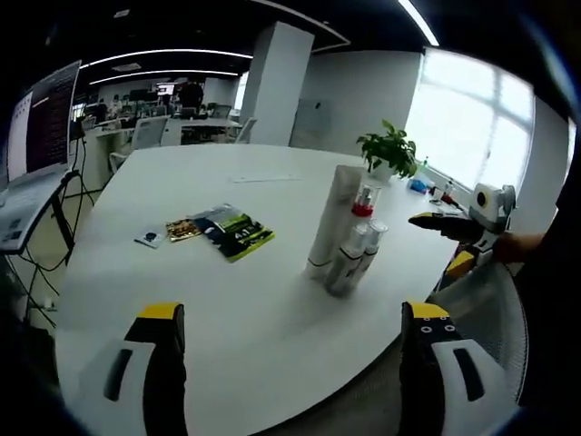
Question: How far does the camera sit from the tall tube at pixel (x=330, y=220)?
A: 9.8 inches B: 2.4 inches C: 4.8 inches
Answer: A: 9.8 inches

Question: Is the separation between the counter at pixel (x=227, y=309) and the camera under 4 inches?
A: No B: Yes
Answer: A: No

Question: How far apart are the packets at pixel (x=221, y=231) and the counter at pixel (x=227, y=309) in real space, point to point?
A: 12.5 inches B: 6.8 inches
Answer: B: 6.8 inches

